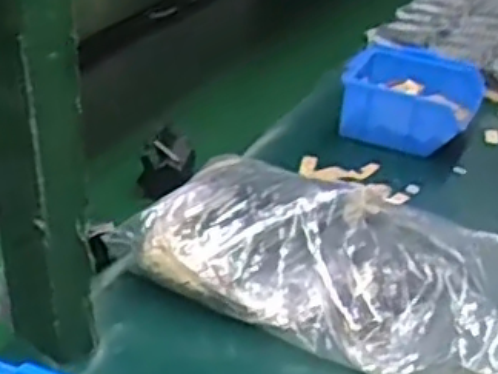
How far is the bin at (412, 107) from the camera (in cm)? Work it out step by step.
Edges: (342, 98), (483, 98)
Physical size ≈ 14.8 cm
Size in pixels = 483 - 342 = 141 px
Focal length ≈ 860 px
Depth = focal length · physical size / size in pixels = 860 · 14.8 / 141 = 90.3 cm
